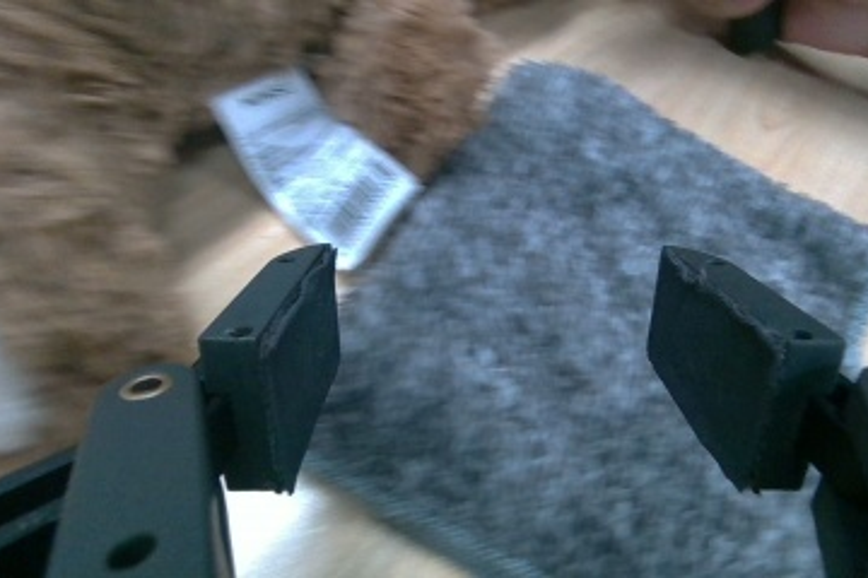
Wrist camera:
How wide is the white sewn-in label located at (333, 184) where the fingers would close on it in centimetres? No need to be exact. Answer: 4 cm
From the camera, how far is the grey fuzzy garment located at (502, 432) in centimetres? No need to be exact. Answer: 14 cm
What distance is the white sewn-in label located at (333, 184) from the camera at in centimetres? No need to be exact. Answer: 17 cm
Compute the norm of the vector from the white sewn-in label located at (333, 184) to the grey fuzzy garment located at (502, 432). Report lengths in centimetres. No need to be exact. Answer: 10 cm
